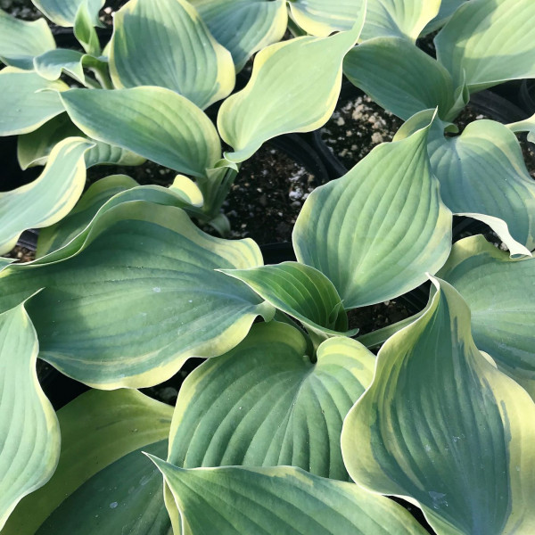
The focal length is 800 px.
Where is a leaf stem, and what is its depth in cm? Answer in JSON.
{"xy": [386, 332], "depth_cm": 53.4}
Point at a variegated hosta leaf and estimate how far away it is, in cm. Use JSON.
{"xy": [271, 403], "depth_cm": 47.9}
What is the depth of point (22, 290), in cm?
48.6
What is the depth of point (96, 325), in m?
0.487
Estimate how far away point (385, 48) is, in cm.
61.0
